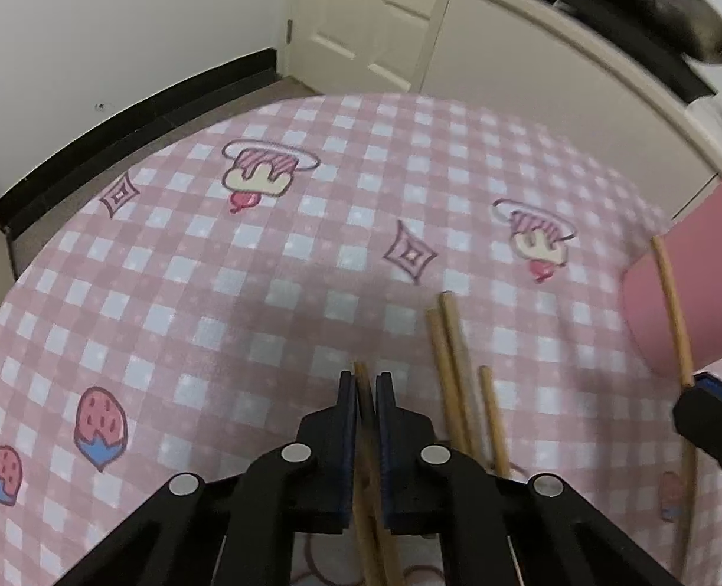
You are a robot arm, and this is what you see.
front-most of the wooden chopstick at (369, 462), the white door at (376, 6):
the wooden chopstick
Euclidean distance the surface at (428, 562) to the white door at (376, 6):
127.0 cm
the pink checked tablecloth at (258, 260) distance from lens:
15.1 cm
